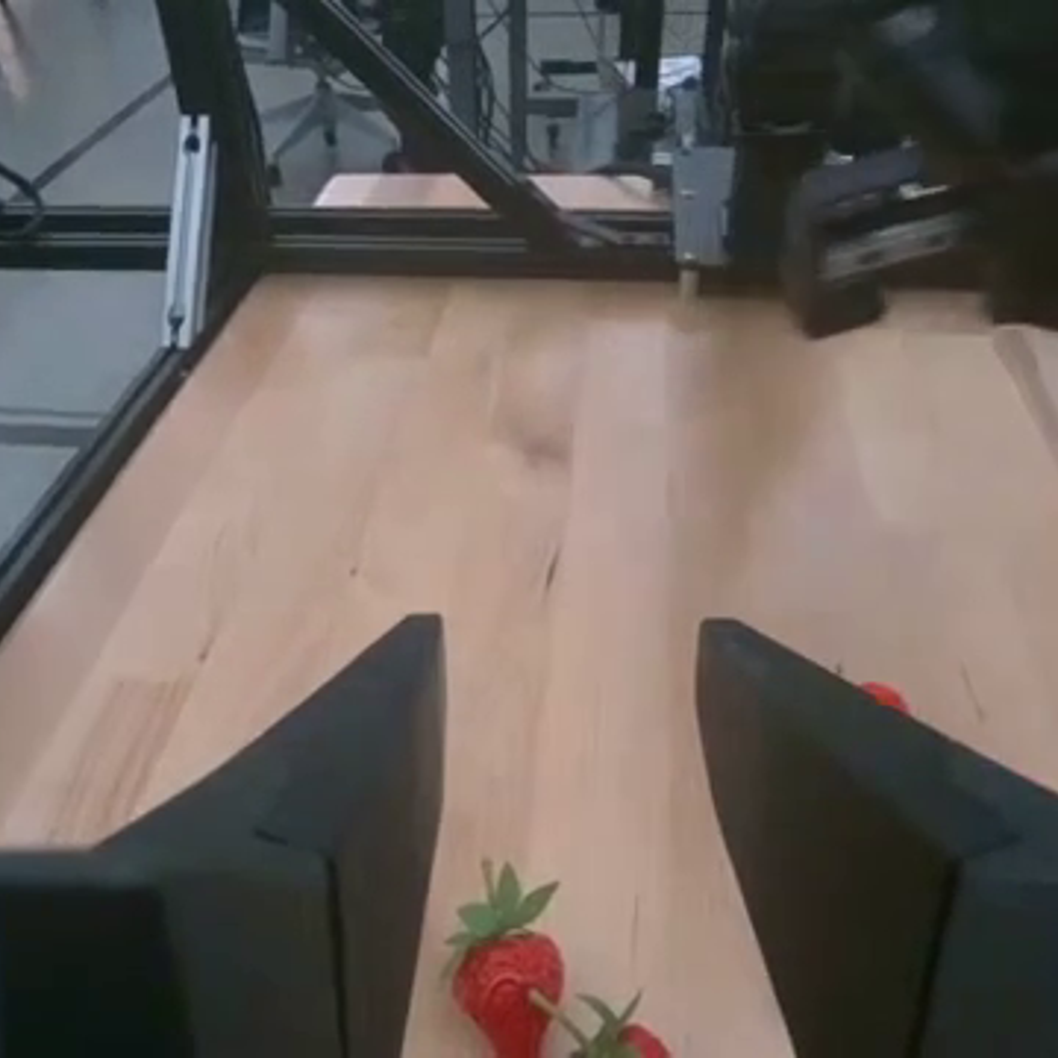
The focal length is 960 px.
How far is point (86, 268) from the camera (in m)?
0.715
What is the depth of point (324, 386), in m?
0.568
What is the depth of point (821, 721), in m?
0.079
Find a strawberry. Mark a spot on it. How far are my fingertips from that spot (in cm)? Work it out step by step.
Where the fingertips would meet: pixel (565, 690), depth ≈ 10.9 cm
Strawberry: pixel (506, 959), depth ≈ 26.9 cm
Ahead = object depth - fingertip depth = 26.9 - 10.9 = 16.0 cm
Right of the fingertips ≈ -0.1 cm
Down from the fingertips ≈ 10.4 cm
Distance = √(ahead² + right² + down²) = √(16.0² + (-0.1)² + 10.4²) = 19.1 cm
